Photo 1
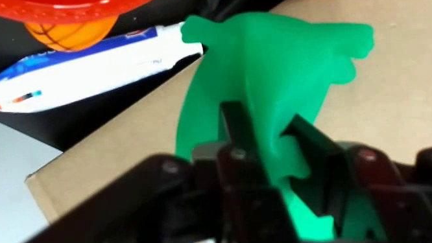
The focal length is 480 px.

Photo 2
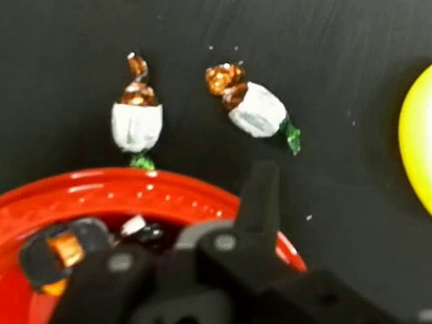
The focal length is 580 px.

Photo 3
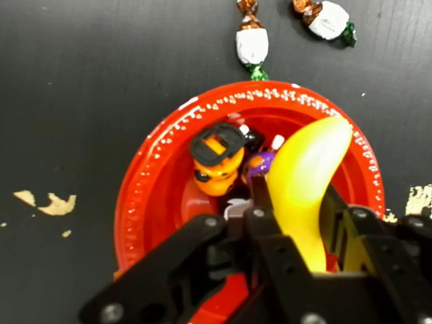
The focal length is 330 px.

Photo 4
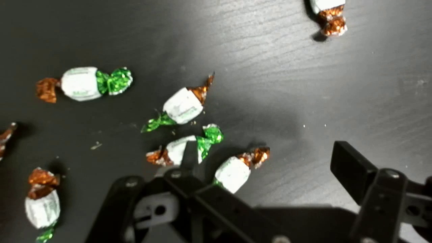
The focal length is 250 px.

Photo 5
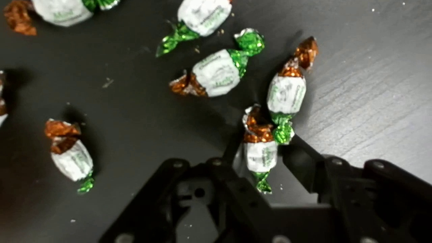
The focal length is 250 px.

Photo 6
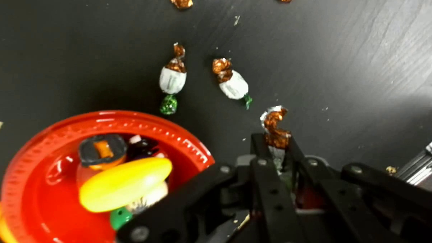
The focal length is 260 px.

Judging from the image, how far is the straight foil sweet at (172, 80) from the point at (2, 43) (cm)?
From the straight foil sweet at (172, 80) to the point at (2, 43) it is 13.9 cm.
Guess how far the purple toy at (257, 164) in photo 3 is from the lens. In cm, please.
The camera sees the purple toy at (257, 164) in photo 3 at a depth of 20.2 cm.
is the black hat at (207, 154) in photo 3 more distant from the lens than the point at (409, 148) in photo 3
no
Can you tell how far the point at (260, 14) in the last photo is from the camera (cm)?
The estimated depth of the point at (260, 14) in the last photo from the camera is 22.1 cm.
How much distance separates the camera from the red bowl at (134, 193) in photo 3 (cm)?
The camera sees the red bowl at (134, 193) in photo 3 at a depth of 17.9 cm.
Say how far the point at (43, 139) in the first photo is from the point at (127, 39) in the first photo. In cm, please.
The direct distance between the point at (43, 139) in the first photo and the point at (127, 39) in the first photo works out to 14.7 cm.
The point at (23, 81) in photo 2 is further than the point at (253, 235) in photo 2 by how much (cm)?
The range offset of the point at (23, 81) in photo 2 beyond the point at (253, 235) in photo 2 is 15.7 cm.
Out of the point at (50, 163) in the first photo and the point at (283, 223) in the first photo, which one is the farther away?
Seen from the camera, of the point at (50, 163) in the first photo and the point at (283, 223) in the first photo the further one is the point at (50, 163) in the first photo.
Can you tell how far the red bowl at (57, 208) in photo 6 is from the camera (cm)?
The red bowl at (57, 208) in photo 6 has a depth from the camera of 24.3 cm.
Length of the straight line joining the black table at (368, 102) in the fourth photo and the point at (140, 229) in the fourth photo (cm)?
As the crow flies, the black table at (368, 102) in the fourth photo to the point at (140, 229) in the fourth photo is 18.0 cm.
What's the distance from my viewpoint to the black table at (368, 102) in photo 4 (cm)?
Seen from the camera, the black table at (368, 102) in photo 4 lies at a depth of 18.9 cm.
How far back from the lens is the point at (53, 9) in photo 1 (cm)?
The z-distance from the camera to the point at (53, 9) in photo 1 is 23.6 cm.
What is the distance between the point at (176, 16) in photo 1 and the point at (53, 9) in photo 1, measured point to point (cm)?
The vector from the point at (176, 16) in photo 1 to the point at (53, 9) in photo 1 has a length of 14.8 cm.
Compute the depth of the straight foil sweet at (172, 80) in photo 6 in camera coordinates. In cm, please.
The range from the camera to the straight foil sweet at (172, 80) in photo 6 is 22.7 cm.
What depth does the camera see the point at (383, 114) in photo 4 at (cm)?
Relative to the camera, the point at (383, 114) in photo 4 sits at a depth of 19.1 cm.
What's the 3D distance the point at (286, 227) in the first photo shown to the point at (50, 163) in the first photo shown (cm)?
The distance separating the point at (286, 227) in the first photo shown and the point at (50, 163) in the first photo shown is roughly 34.3 cm.
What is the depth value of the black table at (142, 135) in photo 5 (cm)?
The camera sees the black table at (142, 135) in photo 5 at a depth of 16.3 cm.
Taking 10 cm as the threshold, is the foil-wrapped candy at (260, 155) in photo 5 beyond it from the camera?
yes
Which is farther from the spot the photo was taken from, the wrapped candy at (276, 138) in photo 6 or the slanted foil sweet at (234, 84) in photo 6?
Of the wrapped candy at (276, 138) in photo 6 and the slanted foil sweet at (234, 84) in photo 6, the more distant from the viewpoint is the slanted foil sweet.
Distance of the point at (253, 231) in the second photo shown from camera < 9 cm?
no
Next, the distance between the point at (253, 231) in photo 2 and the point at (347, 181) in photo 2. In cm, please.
The point at (347, 181) in photo 2 lies at a distance from the point at (253, 231) in photo 2 of about 17.5 cm.
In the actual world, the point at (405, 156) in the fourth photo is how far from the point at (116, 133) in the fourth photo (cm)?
Taking depth into account, the point at (405, 156) in the fourth photo and the point at (116, 133) in the fourth photo are 22.5 cm apart.
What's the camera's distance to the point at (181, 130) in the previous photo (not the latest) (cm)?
Looking through the camera, the point at (181, 130) in the previous photo (not the latest) is about 16.3 cm away.
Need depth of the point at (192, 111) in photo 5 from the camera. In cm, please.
Looking through the camera, the point at (192, 111) in photo 5 is about 15.7 cm away.
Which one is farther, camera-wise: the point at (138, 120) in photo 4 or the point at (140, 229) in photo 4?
Of the point at (138, 120) in photo 4 and the point at (140, 229) in photo 4, the more remote from the camera is the point at (138, 120) in photo 4.
